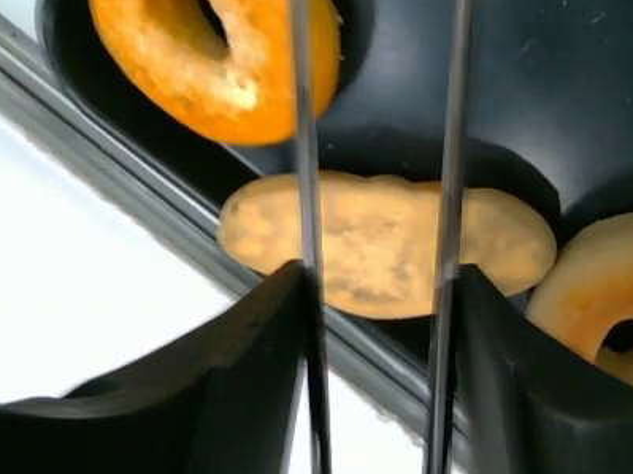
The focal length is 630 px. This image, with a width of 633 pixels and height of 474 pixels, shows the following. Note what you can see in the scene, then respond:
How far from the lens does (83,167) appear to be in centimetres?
32.3

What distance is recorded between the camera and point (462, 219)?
225 mm

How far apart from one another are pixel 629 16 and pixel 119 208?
24.7cm

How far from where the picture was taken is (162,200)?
0.32 m

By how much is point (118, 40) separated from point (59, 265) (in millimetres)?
175

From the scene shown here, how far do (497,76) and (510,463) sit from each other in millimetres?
183

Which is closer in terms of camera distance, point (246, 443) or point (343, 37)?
point (246, 443)

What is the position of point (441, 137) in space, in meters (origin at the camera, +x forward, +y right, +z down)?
(0.240, 0.049, -0.039)

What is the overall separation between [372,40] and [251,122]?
55 mm

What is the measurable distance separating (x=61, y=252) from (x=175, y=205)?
0.08 m

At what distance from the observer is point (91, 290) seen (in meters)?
0.37

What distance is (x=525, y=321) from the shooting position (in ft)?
0.33

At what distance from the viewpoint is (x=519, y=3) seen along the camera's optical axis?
0.20 m

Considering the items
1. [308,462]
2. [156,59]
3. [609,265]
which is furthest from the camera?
[308,462]

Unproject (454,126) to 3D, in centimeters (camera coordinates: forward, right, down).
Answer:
(22.9, 5.2, -4.2)

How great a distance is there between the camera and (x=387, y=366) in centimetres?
32.2

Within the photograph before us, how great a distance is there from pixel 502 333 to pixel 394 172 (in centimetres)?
16.8

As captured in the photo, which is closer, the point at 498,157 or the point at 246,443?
the point at 246,443

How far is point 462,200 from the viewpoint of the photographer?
0.23 metres

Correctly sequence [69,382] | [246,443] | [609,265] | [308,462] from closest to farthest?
[246,443] < [609,265] < [308,462] < [69,382]

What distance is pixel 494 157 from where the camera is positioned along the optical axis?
0.24 metres

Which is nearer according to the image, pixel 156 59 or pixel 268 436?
pixel 268 436

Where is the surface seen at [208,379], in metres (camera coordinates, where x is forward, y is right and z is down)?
(0.082, -0.013, 0.018)
